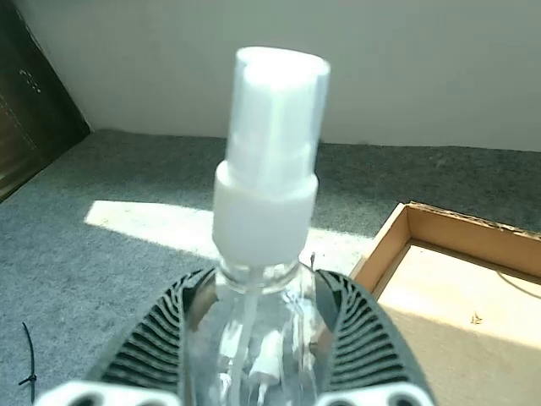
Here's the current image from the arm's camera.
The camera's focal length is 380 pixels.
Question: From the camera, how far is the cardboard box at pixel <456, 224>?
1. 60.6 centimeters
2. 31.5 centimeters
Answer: 2.

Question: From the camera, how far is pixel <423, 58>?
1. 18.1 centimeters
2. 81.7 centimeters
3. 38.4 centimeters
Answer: 3.

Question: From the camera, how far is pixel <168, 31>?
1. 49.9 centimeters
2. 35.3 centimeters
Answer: 1.

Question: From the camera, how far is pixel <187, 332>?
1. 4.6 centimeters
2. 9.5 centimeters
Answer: 2.

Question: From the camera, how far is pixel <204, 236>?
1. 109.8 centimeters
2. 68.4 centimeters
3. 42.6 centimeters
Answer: 3.

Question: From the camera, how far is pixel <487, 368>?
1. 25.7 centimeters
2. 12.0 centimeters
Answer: 1.

